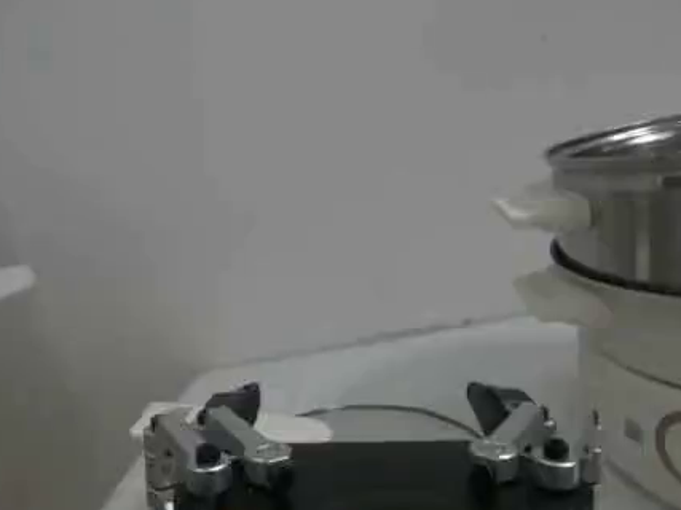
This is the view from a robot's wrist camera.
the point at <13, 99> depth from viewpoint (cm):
65.8
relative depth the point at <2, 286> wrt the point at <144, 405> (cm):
-32.6
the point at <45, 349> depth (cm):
73.9
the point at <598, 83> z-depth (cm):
60.9
